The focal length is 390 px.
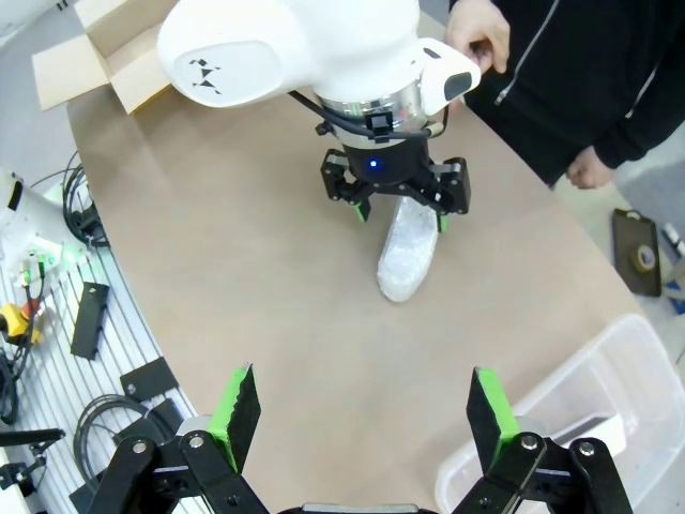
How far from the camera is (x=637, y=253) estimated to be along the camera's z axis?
143.7 cm

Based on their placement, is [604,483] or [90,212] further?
[90,212]

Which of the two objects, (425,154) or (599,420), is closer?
(425,154)

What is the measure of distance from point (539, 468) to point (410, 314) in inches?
16.00

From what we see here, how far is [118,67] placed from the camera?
2.170 feet

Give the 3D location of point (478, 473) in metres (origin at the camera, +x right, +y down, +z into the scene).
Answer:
(0.172, 0.261, 0.418)

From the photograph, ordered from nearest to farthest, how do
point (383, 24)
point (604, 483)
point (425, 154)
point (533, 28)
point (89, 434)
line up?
point (604, 483) < point (383, 24) < point (425, 154) < point (533, 28) < point (89, 434)

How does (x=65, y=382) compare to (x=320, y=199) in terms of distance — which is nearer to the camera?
(x=320, y=199)

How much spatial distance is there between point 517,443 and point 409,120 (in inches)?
9.08

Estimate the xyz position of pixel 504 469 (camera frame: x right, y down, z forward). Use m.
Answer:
(0.039, 0.049, 0.079)

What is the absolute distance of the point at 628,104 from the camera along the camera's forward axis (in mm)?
466

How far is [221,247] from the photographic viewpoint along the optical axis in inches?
20.63

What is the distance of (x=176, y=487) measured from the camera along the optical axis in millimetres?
87

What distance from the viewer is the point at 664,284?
1.397m

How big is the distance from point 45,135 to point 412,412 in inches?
99.44

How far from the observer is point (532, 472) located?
0.077 metres

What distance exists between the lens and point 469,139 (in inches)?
22.14

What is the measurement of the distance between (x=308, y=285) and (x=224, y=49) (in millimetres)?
340

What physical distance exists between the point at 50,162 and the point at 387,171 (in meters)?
2.258

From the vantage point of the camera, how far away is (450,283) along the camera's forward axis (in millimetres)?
495

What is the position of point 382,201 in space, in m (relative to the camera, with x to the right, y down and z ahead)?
(0.056, -0.089, 0.534)

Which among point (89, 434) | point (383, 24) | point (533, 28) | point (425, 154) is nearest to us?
point (383, 24)

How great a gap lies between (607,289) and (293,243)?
1.522 feet
